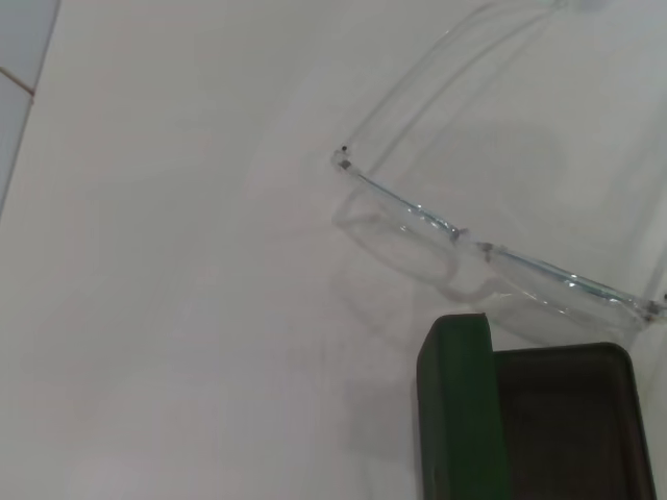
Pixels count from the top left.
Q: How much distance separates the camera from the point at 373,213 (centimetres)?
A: I'd estimate 31.8 centimetres.
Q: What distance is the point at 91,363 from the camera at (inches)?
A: About 13.8 inches from the camera.
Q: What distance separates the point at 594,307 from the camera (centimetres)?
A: 26.2 centimetres.
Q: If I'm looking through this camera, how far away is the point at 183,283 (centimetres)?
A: Approximately 34.7 centimetres.
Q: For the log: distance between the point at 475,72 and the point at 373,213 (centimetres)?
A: About 8.9 centimetres.
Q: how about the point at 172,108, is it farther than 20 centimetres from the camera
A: yes
